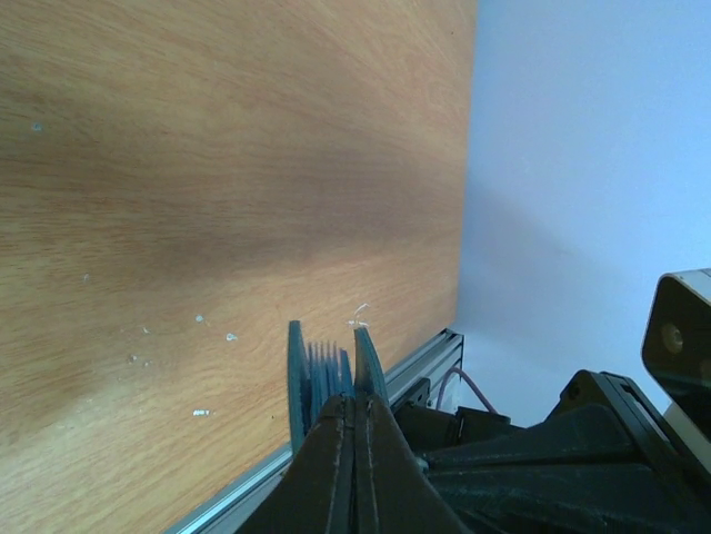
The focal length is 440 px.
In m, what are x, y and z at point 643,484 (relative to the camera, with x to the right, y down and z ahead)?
(0.091, 0.069, 0.134)

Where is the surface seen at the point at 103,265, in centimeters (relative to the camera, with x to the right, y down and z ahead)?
(-10.9, 0.1, 18.9)

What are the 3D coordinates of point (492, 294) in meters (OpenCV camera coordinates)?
(0.246, 0.053, 0.760)

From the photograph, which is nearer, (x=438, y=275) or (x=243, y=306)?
(x=243, y=306)

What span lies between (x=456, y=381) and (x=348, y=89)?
57.5 centimetres

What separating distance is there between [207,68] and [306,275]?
15.7 centimetres

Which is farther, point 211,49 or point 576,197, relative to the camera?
point 576,197

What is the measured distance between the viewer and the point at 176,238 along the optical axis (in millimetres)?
222

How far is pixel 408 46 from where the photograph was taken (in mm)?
461

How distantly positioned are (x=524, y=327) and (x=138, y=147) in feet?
2.273

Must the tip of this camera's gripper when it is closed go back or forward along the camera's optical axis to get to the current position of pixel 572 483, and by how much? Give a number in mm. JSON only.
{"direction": "forward", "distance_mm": 39}

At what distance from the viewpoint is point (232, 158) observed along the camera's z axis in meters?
0.251

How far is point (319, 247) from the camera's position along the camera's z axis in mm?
342

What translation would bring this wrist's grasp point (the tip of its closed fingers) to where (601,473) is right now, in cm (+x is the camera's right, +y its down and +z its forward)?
(7.9, 3.3, 4.2)

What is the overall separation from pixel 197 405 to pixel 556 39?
736 millimetres

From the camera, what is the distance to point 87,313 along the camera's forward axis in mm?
184

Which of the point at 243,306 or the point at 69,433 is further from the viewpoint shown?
the point at 243,306

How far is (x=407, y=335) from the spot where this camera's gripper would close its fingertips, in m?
0.454

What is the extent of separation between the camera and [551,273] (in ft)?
2.340

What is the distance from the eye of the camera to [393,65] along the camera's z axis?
17.08 inches

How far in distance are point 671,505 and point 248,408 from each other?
0.227 m

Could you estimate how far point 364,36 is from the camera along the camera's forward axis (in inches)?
14.85

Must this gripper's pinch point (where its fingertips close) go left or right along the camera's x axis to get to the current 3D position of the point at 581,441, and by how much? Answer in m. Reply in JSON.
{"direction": "right", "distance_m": 0.079}

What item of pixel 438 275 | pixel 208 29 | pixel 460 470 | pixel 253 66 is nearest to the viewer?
pixel 460 470

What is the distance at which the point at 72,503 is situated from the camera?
0.611 feet

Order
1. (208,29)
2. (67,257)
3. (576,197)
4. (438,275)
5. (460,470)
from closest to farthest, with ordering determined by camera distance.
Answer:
(460,470)
(67,257)
(208,29)
(438,275)
(576,197)

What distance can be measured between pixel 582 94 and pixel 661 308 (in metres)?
0.643
